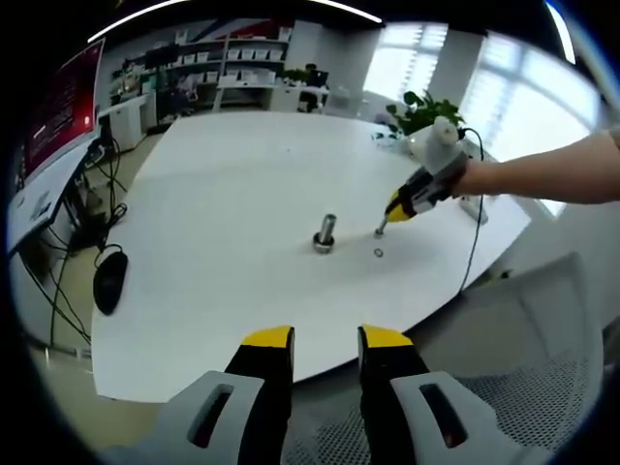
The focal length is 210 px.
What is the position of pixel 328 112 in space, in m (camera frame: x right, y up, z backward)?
(0.111, 1.881, -2.750)

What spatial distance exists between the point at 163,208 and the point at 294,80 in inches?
136.48

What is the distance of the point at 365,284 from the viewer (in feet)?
1.054

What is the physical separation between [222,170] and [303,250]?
32.7cm

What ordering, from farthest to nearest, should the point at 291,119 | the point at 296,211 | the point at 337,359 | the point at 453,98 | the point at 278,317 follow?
the point at 453,98 → the point at 291,119 → the point at 296,211 → the point at 278,317 → the point at 337,359

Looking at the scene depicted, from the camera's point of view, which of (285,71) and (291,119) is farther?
(285,71)

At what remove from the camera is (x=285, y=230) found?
1.211ft

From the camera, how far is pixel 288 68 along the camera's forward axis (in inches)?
144.13

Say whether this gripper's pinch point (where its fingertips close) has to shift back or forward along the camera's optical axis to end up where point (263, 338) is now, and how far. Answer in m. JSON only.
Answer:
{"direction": "back", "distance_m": 0.034}

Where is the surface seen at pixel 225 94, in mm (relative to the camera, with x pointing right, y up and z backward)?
(-2249, 3295, -3568)

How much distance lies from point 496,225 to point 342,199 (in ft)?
2.384

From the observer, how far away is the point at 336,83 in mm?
3666

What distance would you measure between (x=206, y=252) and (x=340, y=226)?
9.99 inches

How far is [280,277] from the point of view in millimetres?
299

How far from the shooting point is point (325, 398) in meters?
0.192

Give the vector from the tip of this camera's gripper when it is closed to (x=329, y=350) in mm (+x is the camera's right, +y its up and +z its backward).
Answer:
(13, -97, -112)

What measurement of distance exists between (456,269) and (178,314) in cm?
53.4

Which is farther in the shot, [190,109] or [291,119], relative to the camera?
[190,109]

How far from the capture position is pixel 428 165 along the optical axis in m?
0.243

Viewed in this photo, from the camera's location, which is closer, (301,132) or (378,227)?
(378,227)

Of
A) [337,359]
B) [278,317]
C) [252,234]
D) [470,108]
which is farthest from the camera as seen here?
[470,108]

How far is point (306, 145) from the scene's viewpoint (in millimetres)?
679

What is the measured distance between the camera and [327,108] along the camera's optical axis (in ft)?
9.425

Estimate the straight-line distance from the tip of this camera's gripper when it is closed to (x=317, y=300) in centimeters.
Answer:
16.6

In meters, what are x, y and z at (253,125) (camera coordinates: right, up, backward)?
(-0.295, 0.476, -0.762)

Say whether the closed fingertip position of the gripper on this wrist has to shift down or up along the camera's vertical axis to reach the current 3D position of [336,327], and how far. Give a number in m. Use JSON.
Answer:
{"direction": "down", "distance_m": 0.075}

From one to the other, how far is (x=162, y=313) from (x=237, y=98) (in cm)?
512.3
